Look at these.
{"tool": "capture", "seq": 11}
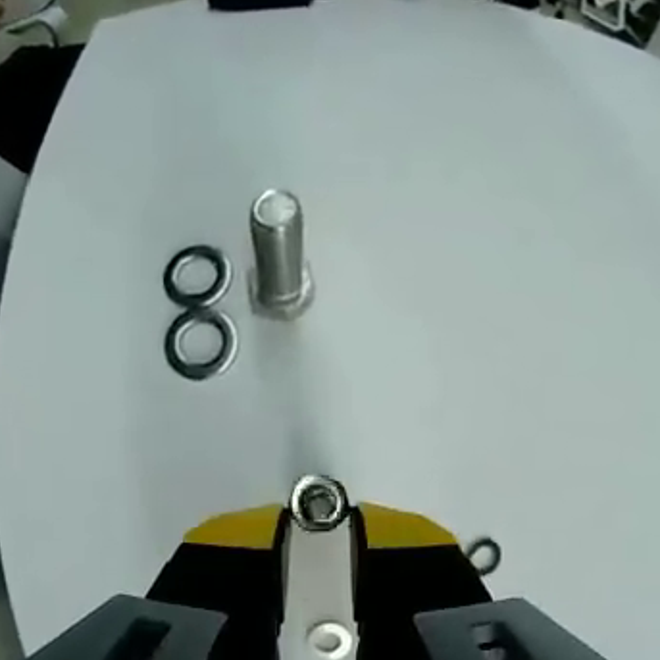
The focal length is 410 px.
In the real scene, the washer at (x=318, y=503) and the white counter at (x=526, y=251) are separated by 185 millimeters, point to point.
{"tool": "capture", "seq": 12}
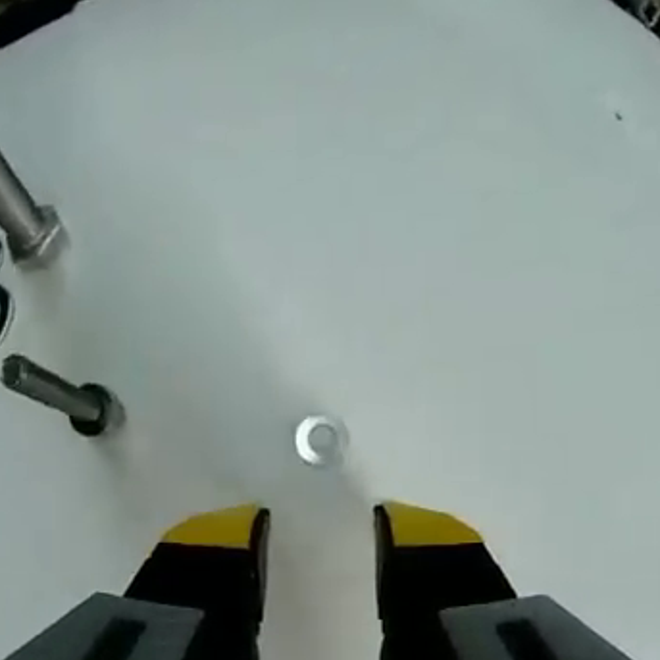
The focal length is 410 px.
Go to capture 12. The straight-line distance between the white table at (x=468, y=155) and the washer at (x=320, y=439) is 169 millimeters.
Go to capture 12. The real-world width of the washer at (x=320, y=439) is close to 18 millimeters.
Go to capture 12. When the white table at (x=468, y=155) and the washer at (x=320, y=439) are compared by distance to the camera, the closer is the washer.
